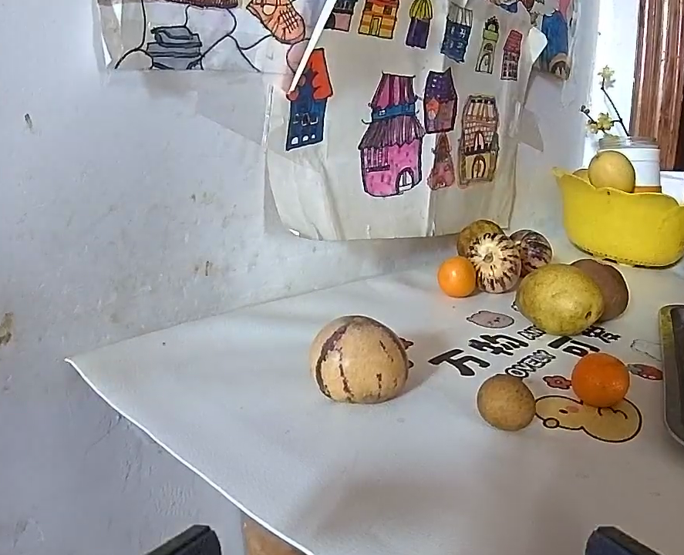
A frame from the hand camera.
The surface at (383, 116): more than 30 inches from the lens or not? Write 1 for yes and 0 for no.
0

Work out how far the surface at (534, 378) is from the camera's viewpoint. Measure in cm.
Roughly 33.0 centimetres.

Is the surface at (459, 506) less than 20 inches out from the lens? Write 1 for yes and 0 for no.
1

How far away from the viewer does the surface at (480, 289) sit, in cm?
Roughly 50.8 centimetres.

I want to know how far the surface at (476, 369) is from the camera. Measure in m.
Roughly 0.341 metres.

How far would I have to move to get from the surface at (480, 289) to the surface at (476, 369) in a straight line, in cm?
Roughly 17.8 centimetres.

